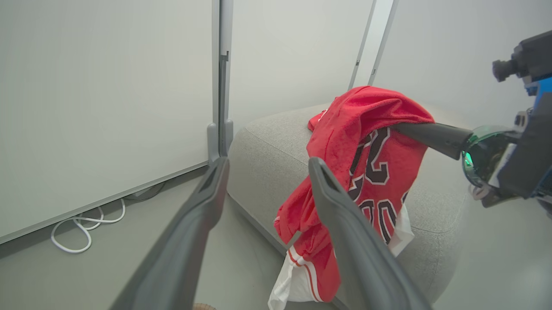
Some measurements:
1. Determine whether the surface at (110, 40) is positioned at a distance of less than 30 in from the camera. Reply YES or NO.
YES.
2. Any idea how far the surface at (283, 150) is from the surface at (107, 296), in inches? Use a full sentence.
The segment joining the surface at (283, 150) and the surface at (107, 296) has a length of 21.1 in.
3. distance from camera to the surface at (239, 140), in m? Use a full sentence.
The surface at (239, 140) lies at roughly 0.583 m from the camera.
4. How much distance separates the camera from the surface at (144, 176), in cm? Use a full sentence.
The distance between the lens and the surface at (144, 176) is 69.9 cm.
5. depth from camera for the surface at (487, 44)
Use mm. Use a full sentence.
The distance from the camera to the surface at (487, 44) is 1020 mm.
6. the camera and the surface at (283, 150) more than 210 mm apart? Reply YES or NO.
YES.
